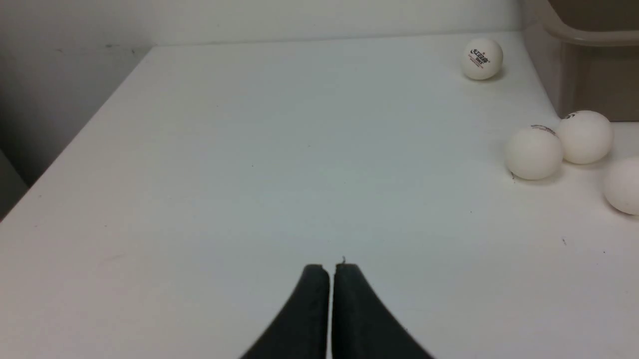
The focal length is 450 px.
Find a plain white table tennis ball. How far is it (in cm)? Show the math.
Position in the image: (584, 130)
Edge pixels: (578, 111), (594, 161)
Span in pixels = sqrt((594 - 578)^2 + (161 - 111)^2) = 52 px
True span: about 3.9 cm
Distance = focal length * true span / span in pixels = 450 * 3.9 / 52 = 33.8 cm
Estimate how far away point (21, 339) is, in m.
0.276
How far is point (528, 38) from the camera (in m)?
0.478
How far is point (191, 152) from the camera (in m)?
0.407
